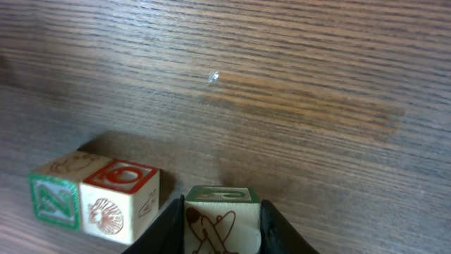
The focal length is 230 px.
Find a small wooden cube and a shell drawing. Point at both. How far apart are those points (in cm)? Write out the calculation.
Small wooden cube: pixel (221, 207), depth ≈ 8.5 cm
Shell drawing: pixel (106, 214), depth ≈ 11.2 cm
Gap across the image ≈ 5.9 cm
Depth gap = 11.2 − 8.5 = 2.7 cm
Distance = √(gap across the image² + depth gap²) = √(5.9² + 2.7²) = 6.5 cm
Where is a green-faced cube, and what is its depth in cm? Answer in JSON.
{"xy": [55, 179], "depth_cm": 11.3}
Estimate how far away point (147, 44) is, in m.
0.115
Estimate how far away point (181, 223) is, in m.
0.083
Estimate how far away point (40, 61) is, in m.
0.131
